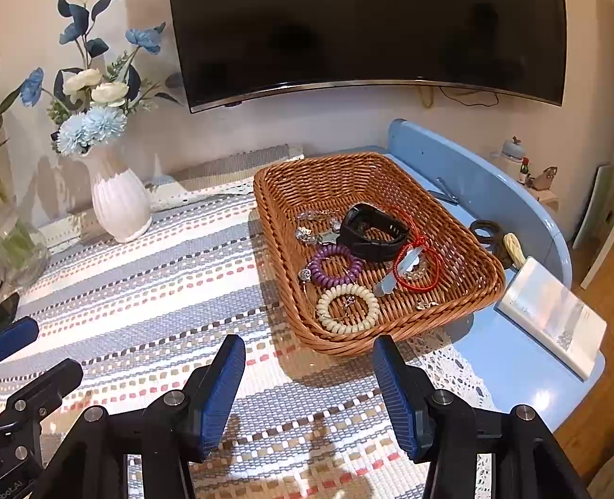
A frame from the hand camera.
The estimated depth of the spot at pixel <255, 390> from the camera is 22.3cm.
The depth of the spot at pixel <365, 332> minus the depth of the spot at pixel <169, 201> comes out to -28.7cm.
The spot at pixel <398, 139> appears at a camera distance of 52.3cm.
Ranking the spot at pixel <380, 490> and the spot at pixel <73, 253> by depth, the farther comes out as the spot at pixel <73, 253>.
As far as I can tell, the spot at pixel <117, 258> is 38.4cm from the camera.
